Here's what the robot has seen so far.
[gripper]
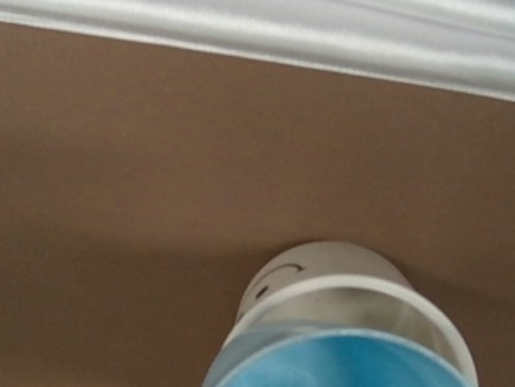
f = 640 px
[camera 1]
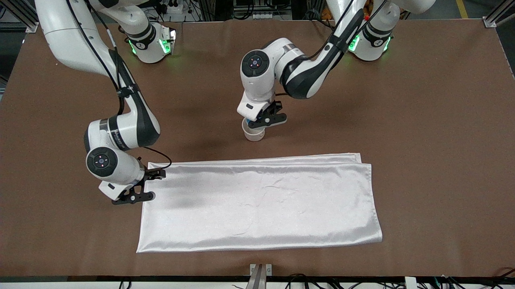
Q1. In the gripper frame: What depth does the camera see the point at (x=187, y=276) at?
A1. Maybe 30.4 cm.

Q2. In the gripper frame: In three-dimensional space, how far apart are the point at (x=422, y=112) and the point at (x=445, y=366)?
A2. I get 16.1 cm.

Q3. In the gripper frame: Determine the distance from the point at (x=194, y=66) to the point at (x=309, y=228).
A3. I get 9.1 cm.

